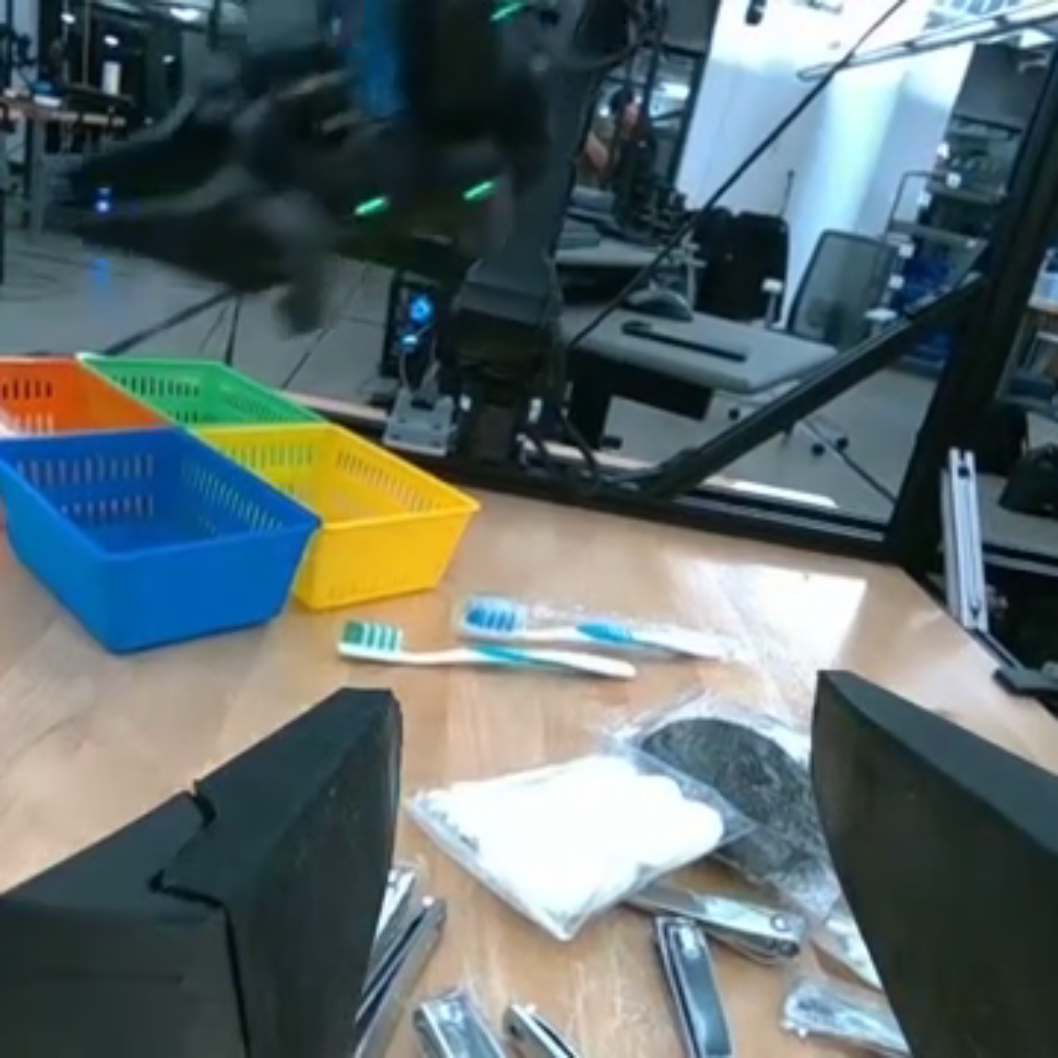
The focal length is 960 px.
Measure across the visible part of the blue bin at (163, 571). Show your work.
True size ≈ 15.8 cm
Edge pixels: (14, 548), (316, 527)
Size in the image = √((316 − 14)² + (548 − 527)²) = 303 px
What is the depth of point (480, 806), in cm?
36.6
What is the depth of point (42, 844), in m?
0.32
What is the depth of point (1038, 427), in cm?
387.3
